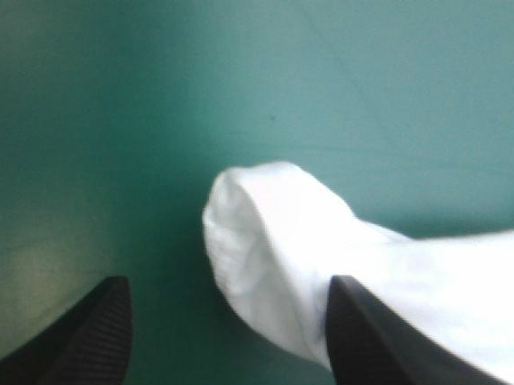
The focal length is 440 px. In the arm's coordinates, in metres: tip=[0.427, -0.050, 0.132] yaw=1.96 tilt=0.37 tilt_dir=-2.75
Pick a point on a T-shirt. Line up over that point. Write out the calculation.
T-shirt: pixel (276, 241)
Going straight down, the gripper lands at: (232, 291)
Error right in the image: about 0.013 m
Error up in the image: about 0.016 m
Image right, in the arm's axes = (cos(yaw), sin(yaw)) = (cos(1.96), sin(1.96)) = (-0.379, 0.925)
Image up, in the arm's axes = (-sin(yaw), cos(yaw)) = (-0.925, -0.379)
Move = error right * image right + error up * image up = 0.013 * (-0.379, 0.925) + 0.016 * (-0.925, -0.379) = (-0.020, 0.006) m
New position = tip + move = (0.427, -0.050) + (-0.020, 0.006) = (0.407, -0.044) m
Distance to move = sqrt((-0.020)^2 + 0.006^2) = 0.021 m
Lined up before moving (within 0.02 m)? 0.021 >= 0.02, so no
